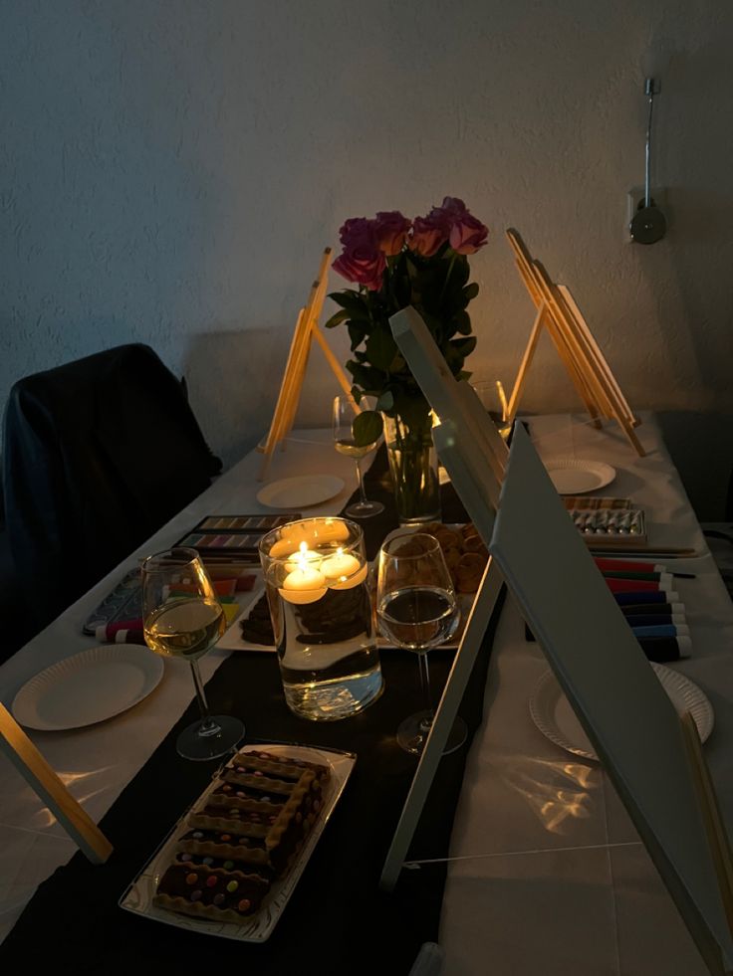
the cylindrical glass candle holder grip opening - 0.101 metres
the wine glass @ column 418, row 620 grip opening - 0.074 metres
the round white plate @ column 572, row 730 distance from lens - 1.128 metres
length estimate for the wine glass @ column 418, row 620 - 0.207 metres
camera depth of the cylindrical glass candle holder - 1.183 metres
